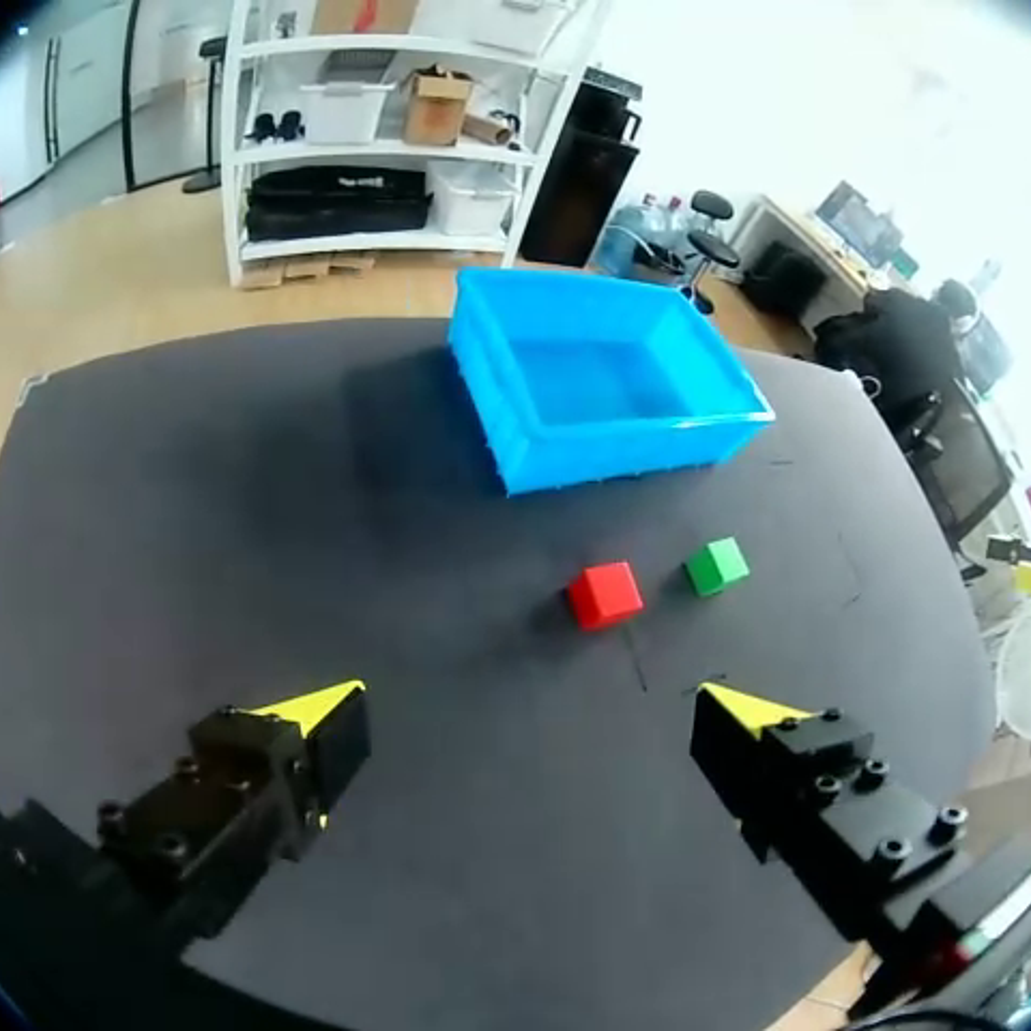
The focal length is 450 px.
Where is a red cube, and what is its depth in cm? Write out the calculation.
Position in the image: (602, 596)
Endpoints: (593, 568), (614, 623)
Apparent size = sqrt((614 - 593)^2 + (623 - 568)^2) = 59 px
True size ≈ 3.3 cm
Distance from the camera = focal length * true size / apparent size = 450 * 3.3 / 59 = 25.2 cm
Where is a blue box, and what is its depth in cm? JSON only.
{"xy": [598, 376], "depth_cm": 37.9}
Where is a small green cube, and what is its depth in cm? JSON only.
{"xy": [716, 568], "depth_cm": 28.7}
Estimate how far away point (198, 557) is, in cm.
21.7
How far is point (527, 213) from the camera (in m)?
1.464
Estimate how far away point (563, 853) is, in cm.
19.9
